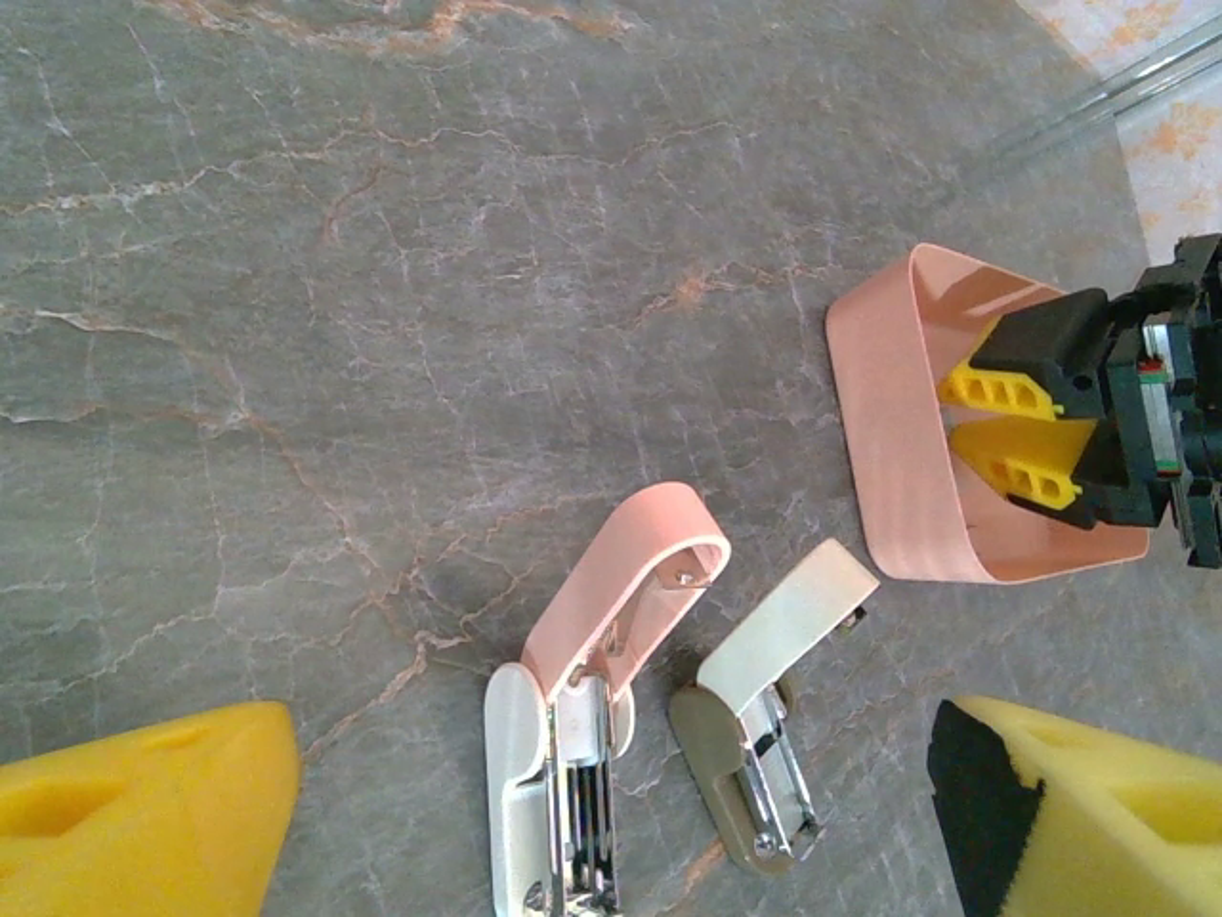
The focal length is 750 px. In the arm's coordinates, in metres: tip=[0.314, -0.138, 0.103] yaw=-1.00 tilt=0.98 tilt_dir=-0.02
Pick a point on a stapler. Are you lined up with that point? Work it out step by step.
Stapler: pixel (621, 583)
Spot straight below the gripper: (346, 723)
Gap right in the picture ≈ 0.031 m
Gap up in the picture ≈ 0.026 m
Picture right, in the arm's axes = (cos(yaw), sin(yaw)) = (cos(-1.00), sin(-1.00)) = (0.540, -0.841)
Picture up, in the arm's axes = (-sin(yaw), cos(yaw)) = (0.841, 0.540)
Move = gap right × picture right + gap up × picture up = 0.031 × (0.540, -0.841) + 0.026 × (0.841, 0.540) = (0.039, -0.012) m
Target = tip + move = (0.314, -0.138) + (0.039, -0.012) = (0.353, -0.150) m
Distance to move = √(0.039² + (-0.012)²) = 0.041 m
Lined up (within 0.02 m)? 0.041 ≥ 0.02, so no
